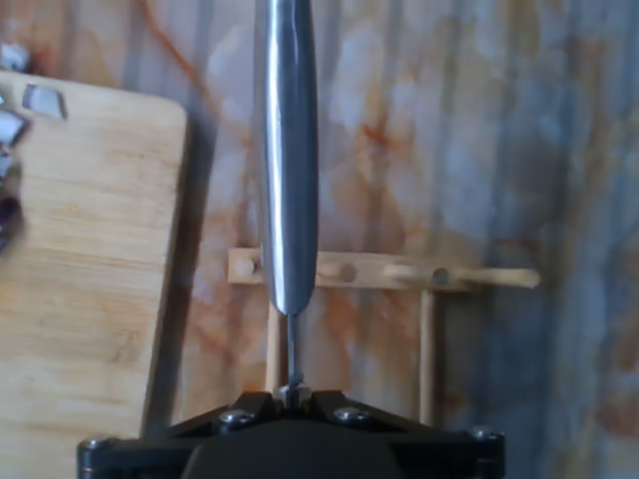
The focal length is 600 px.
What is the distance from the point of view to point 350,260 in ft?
1.192

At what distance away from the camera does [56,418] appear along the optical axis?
1.111 ft

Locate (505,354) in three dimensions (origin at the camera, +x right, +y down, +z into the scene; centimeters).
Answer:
(11.7, 7.3, 38.5)

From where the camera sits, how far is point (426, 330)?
14.78 inches

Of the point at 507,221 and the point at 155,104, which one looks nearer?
the point at 155,104

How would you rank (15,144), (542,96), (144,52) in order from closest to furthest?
(15,144), (144,52), (542,96)

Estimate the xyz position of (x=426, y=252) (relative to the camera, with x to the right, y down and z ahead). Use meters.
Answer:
(0.067, 0.008, 0.380)

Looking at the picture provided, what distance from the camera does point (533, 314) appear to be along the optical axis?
387mm

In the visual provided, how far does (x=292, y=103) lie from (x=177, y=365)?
10.20 inches

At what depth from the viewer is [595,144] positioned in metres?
0.396

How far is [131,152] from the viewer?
1.136ft

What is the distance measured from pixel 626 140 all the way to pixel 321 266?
218mm

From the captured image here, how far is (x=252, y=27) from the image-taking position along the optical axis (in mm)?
373

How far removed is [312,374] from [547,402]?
0.151 m

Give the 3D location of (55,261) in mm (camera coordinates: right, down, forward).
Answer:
(-150, 12, 340)

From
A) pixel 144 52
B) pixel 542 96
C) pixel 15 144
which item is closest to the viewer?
pixel 15 144

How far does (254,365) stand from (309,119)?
250mm

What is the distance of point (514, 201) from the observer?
0.388 metres

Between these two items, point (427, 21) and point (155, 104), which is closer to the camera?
point (155, 104)

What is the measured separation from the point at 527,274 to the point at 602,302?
0.461 ft

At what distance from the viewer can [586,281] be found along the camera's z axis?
0.392 metres

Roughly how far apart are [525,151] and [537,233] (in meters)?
0.053
